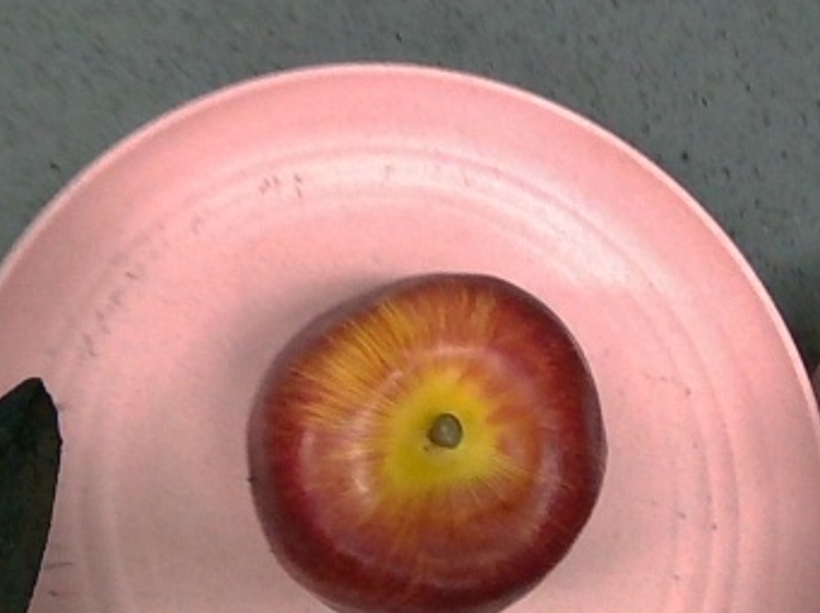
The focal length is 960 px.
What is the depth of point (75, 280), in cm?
25.4
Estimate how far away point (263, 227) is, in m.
0.275
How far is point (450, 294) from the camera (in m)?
0.205
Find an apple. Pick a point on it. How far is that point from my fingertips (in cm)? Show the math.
Where the fingertips would meet: at (456, 414), depth ≈ 10.2 cm
Apple: at (426, 436), depth ≈ 19.3 cm
Forward = object depth − fingertip depth = 19.3 − 10.2 = 9.1 cm
Right of the fingertips ≈ 0.3 cm
Down from the fingertips ≈ 2.1 cm
Total distance = √(forward² + right² + down²) = √(9.1² + 0.3² + 2.1²) = 9.3 cm
